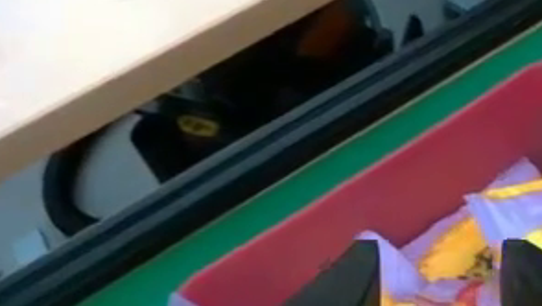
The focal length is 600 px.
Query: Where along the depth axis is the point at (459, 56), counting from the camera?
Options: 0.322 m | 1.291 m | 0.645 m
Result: 0.322 m
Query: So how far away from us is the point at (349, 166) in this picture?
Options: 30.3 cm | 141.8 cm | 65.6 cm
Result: 30.3 cm
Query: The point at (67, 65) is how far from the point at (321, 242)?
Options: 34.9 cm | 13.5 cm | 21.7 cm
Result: 21.7 cm
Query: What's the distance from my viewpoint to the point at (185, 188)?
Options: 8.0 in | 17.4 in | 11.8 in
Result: 11.8 in
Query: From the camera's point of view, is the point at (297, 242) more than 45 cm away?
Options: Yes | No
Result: No
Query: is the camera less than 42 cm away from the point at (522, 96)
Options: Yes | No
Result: Yes
